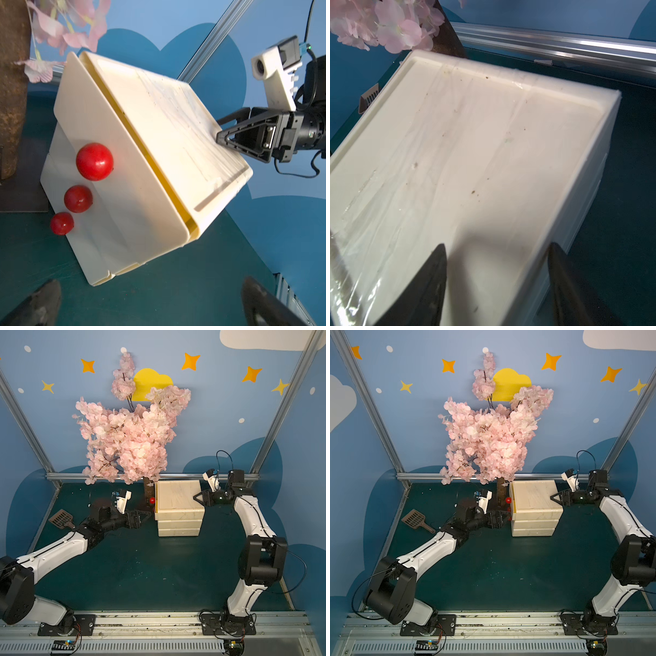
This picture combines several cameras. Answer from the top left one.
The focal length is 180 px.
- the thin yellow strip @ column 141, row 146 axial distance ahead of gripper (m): 0.089
